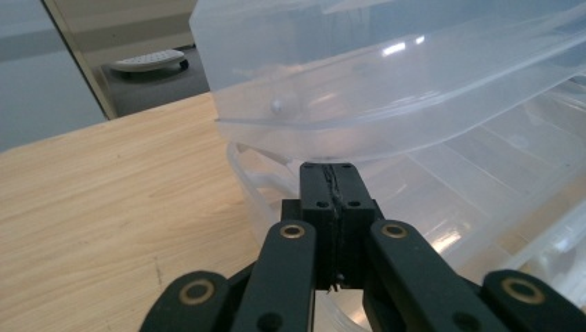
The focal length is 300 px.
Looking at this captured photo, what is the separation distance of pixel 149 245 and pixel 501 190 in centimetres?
36.1

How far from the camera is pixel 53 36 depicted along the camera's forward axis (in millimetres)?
1058

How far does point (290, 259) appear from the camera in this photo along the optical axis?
63mm

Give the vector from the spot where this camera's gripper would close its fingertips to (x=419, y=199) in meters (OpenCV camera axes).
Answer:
(0.118, 0.028, 0.190)

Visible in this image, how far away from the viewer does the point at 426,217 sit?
0.943 ft

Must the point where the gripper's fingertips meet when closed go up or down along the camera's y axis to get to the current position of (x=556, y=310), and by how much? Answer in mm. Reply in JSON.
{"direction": "down", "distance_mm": 17}

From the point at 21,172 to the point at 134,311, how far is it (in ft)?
0.850

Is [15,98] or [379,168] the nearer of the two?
[379,168]

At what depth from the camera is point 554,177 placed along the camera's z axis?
32.6 centimetres

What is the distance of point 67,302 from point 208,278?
27.0cm

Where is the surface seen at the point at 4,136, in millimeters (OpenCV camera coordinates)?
(-1124, -113, 1161)

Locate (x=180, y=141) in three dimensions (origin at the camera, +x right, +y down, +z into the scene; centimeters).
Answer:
(-15.1, -3.1, 40.0)

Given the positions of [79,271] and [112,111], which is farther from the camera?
[112,111]

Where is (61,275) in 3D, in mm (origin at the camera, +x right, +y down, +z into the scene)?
(-206, 98, 265)

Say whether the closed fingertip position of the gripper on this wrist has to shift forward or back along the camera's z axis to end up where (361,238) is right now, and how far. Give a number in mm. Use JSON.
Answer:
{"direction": "back", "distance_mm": 32}

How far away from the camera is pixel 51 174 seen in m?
0.357

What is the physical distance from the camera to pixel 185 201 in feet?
1.066

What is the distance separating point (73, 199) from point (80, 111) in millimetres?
1150

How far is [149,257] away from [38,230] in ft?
0.421

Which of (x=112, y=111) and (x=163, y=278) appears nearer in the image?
(x=163, y=278)

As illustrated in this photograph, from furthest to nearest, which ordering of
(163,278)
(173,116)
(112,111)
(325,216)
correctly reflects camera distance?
(112,111), (173,116), (163,278), (325,216)

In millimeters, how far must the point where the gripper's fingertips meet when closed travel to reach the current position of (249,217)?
206

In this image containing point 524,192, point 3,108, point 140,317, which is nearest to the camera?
point 140,317

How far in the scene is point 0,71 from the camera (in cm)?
104.2

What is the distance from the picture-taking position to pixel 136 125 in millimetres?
428

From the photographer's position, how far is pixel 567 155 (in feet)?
1.156
